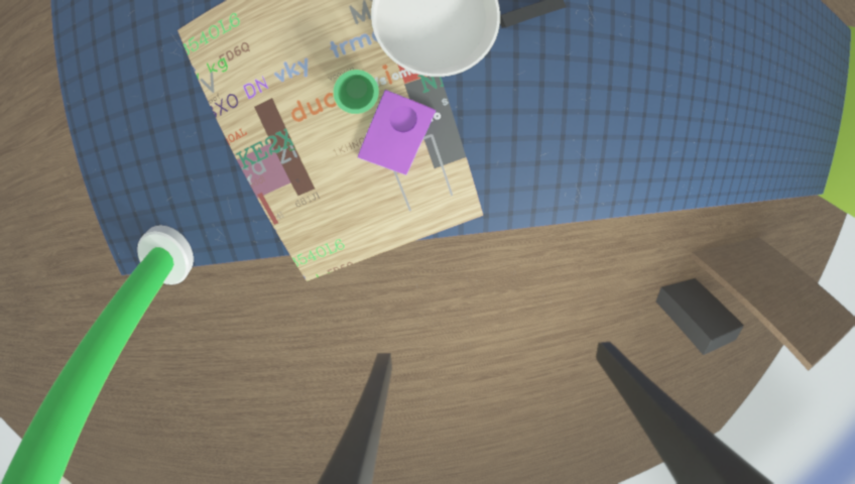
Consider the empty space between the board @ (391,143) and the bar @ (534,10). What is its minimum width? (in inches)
5.2
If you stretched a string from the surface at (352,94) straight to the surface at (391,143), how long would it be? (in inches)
3.0
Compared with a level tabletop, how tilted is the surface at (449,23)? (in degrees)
0
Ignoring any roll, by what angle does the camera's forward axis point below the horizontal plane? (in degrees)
59
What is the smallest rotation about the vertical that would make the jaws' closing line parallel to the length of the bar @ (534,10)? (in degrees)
23
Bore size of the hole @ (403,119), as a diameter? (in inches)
1.3
